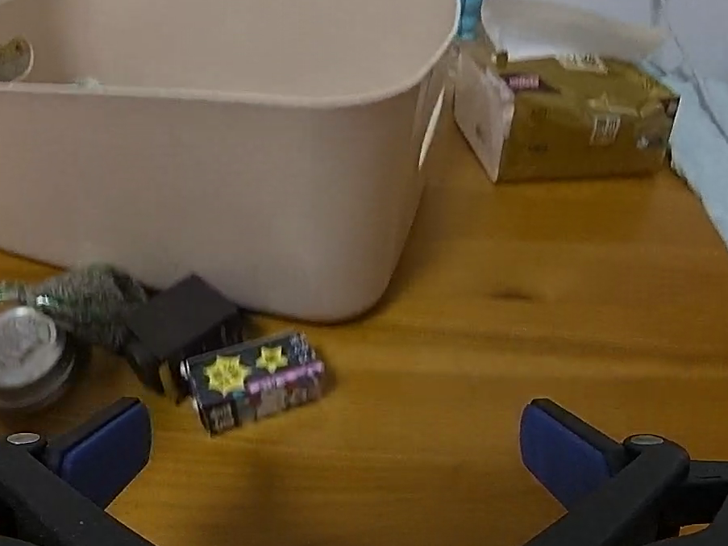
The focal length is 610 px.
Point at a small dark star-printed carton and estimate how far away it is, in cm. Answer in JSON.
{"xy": [239, 384], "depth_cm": 22.2}
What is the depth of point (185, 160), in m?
0.212
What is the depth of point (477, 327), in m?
0.277
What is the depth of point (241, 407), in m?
0.224
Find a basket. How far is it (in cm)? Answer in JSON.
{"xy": [230, 126], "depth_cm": 19.7}
